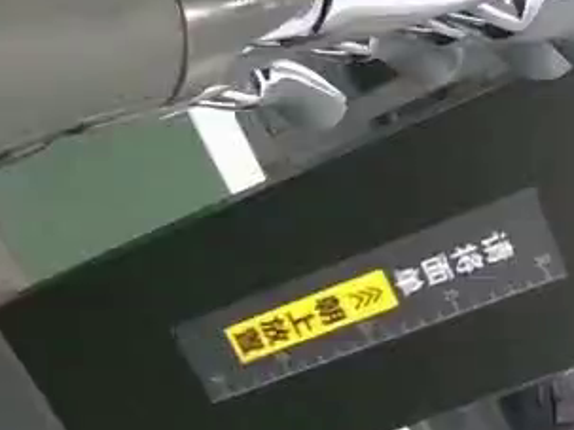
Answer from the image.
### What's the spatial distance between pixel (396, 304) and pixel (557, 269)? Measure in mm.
82 millimeters

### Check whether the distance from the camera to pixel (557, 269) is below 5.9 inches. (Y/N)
N

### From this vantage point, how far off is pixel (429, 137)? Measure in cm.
37.7 centimeters

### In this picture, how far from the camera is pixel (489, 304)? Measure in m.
0.391 meters

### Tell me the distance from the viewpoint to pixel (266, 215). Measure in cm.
41.2 centimeters

